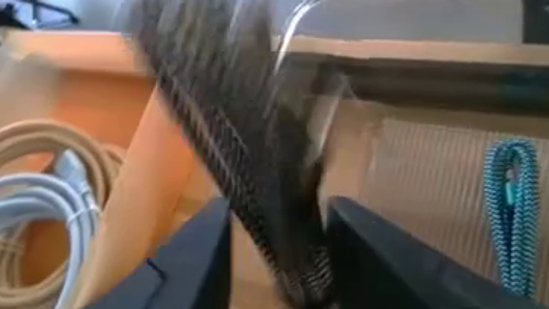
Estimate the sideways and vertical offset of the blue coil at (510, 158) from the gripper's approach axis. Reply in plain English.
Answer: In the gripper's own frame, pointing the fingers straight at the blue coil at (510, 158) calls for a shift of 4.9 inches to the right and 1.6 inches down.
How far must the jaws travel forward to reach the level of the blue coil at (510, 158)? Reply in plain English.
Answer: Depth-wise, along the approach, the blue coil lies in front of the fingers by 4.9 inches.
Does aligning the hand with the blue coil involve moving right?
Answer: Yes.
